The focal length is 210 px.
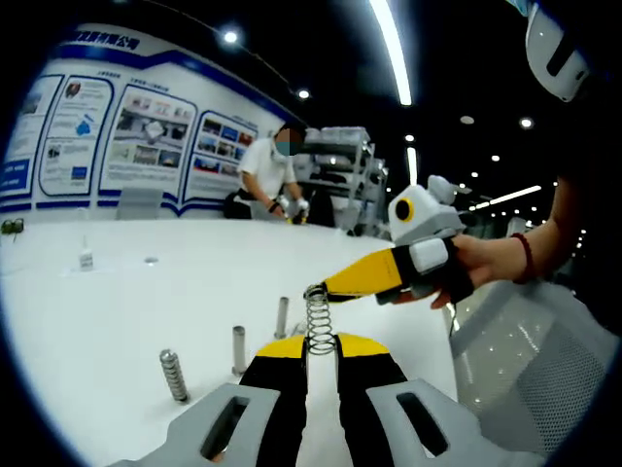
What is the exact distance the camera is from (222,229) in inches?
35.69

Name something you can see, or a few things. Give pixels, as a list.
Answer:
- coiled metal spring (318, 315)

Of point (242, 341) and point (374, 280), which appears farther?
point (242, 341)

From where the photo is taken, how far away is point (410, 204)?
202mm

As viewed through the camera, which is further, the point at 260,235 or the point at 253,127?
the point at 253,127

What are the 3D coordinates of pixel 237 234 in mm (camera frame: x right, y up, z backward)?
(-340, 15, -847)

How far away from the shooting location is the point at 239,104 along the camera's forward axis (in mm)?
2151

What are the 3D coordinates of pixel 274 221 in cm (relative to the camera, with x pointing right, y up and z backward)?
(-33.1, 13.6, -160.9)

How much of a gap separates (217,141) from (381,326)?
8.433ft

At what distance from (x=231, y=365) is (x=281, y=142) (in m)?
1.55

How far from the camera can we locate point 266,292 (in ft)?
1.22

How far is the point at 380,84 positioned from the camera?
87.70 inches

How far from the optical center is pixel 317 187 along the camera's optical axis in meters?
2.74

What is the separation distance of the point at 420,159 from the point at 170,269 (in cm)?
537.6

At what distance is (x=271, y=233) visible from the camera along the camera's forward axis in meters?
1.03

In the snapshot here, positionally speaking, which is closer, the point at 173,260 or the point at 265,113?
the point at 173,260

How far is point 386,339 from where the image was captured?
0.28 m

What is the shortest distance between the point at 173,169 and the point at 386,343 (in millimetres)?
2345
